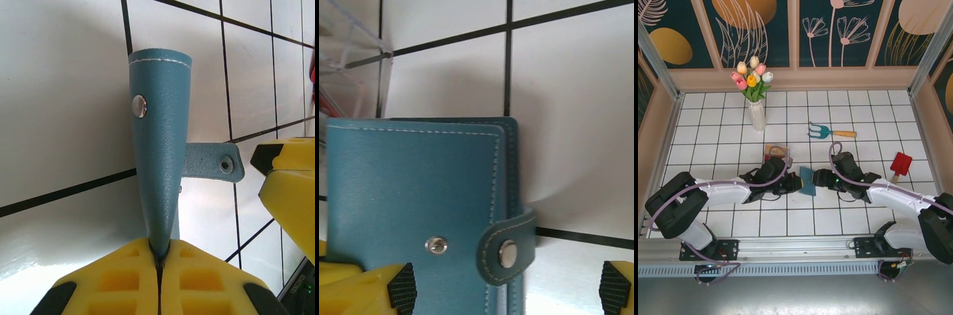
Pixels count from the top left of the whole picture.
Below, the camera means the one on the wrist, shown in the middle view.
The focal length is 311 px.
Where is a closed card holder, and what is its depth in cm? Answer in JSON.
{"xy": [415, 201], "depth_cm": 12.6}
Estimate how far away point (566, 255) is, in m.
0.138
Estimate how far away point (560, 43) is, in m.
0.141
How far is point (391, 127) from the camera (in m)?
0.121
